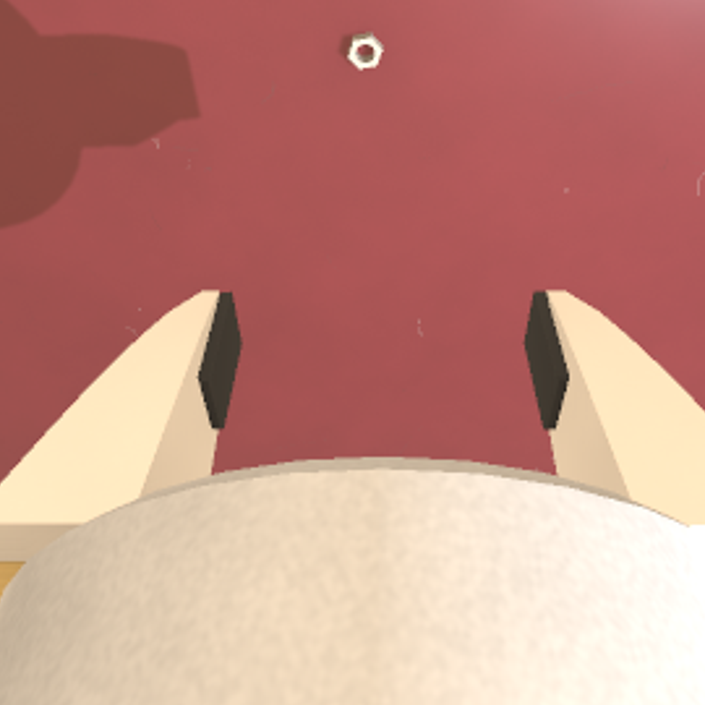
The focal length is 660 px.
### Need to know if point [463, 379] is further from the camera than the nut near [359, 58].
Yes

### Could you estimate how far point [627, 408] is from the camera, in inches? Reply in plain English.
Along the camera's viewing axis, point [627, 408] is 3.5 inches out.

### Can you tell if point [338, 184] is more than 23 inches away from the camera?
No

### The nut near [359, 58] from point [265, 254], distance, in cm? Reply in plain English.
The distance separating the nut near [359, 58] and point [265, 254] is roughly 9.2 centimetres.

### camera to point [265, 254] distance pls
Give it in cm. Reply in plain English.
Point [265, 254] appears at a camera distance of 26.0 centimetres.

